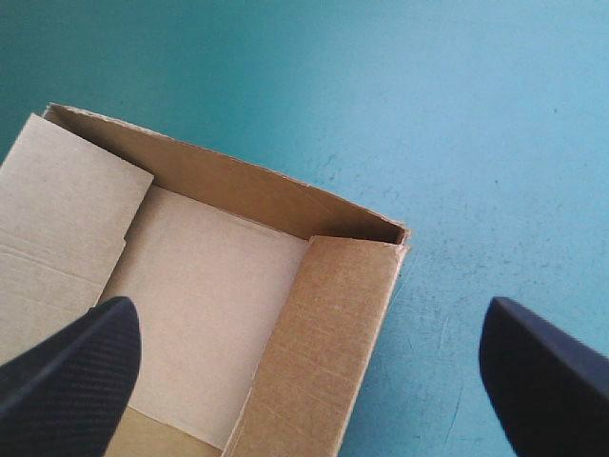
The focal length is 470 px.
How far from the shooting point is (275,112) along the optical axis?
0.451 meters

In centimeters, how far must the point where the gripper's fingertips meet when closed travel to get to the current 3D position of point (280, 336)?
23.1

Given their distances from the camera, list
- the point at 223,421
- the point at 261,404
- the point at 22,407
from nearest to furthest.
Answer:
the point at 22,407
the point at 261,404
the point at 223,421

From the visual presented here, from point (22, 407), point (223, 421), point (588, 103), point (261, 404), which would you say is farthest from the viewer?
point (588, 103)

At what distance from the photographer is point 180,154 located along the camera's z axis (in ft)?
1.047

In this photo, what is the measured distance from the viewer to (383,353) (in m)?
0.377

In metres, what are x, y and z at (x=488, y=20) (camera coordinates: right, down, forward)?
(0.179, -0.180, 0.459)

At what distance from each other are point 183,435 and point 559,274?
1.067ft

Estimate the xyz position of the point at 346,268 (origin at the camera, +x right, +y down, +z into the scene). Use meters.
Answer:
(0.029, 0.042, 0.311)

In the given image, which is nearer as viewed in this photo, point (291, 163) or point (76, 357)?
point (76, 357)

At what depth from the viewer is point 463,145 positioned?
42.3cm

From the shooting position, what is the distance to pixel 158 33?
49.1 centimetres

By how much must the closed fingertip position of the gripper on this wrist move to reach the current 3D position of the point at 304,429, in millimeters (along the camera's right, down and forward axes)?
(-1, 100, 157)

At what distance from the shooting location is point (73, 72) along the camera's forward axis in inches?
19.14

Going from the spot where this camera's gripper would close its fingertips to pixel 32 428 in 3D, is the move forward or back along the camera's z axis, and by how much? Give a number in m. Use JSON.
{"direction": "back", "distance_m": 0.045}

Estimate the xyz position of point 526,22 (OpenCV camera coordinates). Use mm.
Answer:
(213, -176, 454)

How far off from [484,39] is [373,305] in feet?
1.012

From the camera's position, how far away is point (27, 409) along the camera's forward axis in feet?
0.249

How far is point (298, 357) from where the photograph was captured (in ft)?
1.030

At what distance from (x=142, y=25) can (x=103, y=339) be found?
46.8 cm

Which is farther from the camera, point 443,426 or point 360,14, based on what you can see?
point 360,14

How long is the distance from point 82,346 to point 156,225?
342 millimetres

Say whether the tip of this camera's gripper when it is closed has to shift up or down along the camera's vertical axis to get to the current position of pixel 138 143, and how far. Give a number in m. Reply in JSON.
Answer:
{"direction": "up", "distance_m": 0.076}

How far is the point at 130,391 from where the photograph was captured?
0.115 metres

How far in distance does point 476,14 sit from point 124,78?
1.163 ft

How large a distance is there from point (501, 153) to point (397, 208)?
0.105m
